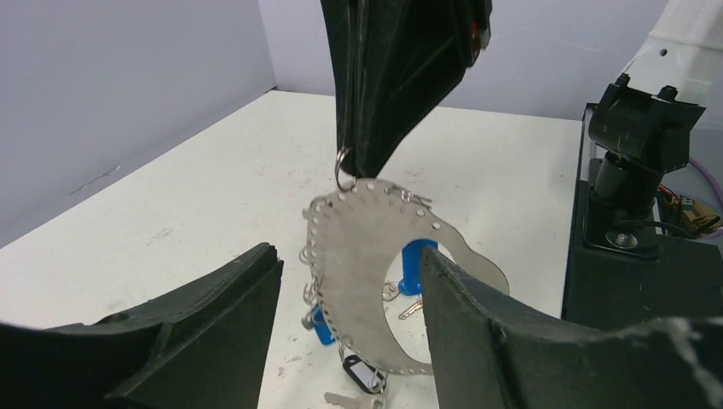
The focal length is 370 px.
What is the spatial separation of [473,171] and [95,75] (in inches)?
25.12

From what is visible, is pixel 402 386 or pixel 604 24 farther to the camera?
pixel 604 24

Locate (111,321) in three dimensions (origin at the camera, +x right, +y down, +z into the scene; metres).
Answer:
(-0.048, 0.022, 0.070)

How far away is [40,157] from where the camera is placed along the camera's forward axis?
0.57 m

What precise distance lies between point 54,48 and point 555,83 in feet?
2.75

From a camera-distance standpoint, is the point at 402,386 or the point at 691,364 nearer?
the point at 691,364

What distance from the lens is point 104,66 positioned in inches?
24.39

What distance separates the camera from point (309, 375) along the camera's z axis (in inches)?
12.79

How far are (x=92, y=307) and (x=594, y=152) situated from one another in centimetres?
71.1

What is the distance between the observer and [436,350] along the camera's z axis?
11.1 cm

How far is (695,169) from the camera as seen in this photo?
50.8 cm

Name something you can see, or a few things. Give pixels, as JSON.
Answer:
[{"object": "keyring", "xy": [353, 298]}]

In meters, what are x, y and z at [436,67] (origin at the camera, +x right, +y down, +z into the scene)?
(0.037, -0.069, 0.179)

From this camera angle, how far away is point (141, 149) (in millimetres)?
714

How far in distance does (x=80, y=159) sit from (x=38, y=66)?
152 mm

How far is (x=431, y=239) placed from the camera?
18.2cm

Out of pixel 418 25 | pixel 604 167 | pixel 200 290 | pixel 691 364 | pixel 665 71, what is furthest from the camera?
pixel 604 167

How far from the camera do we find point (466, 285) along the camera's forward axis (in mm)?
97
